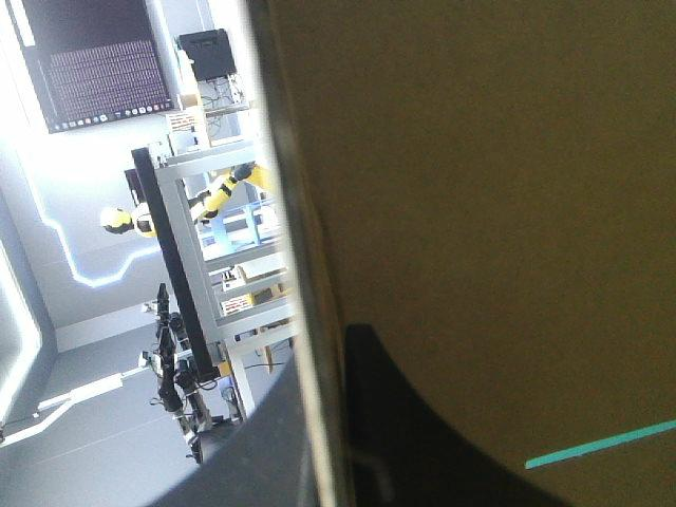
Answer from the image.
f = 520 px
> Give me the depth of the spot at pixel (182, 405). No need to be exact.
Roughly 343 centimetres.
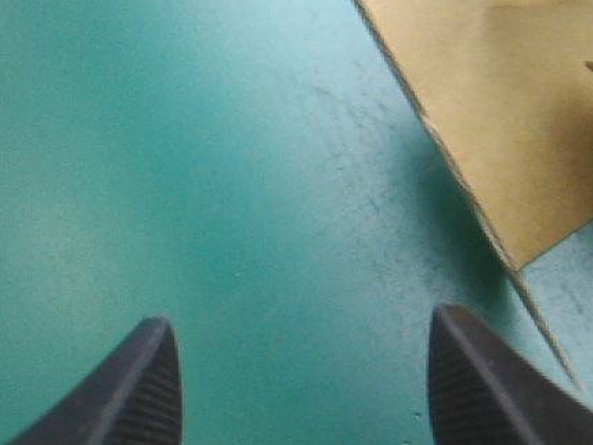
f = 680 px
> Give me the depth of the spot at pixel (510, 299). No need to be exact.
Roughly 34 centimetres.
